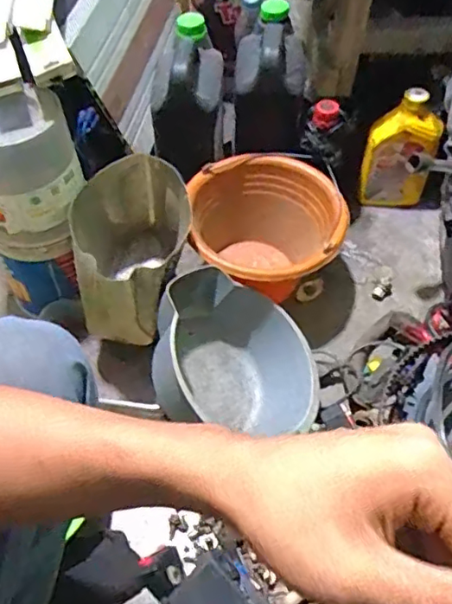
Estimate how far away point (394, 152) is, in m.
0.990
